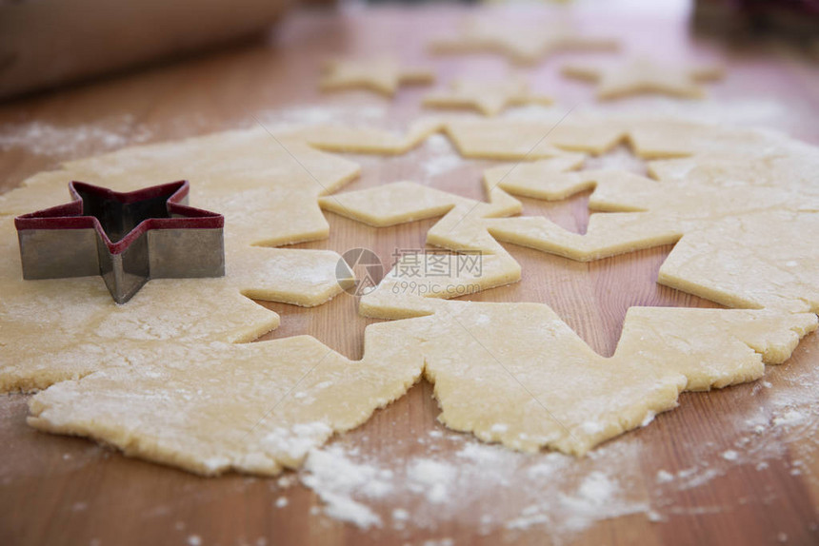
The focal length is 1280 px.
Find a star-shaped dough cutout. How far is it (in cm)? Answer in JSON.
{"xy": [518, 41], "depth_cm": 76.8}
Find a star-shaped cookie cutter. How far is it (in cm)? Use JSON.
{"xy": [123, 237], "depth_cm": 45.9}
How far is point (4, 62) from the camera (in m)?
0.61
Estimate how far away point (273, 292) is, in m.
0.44
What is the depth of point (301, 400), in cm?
38.6
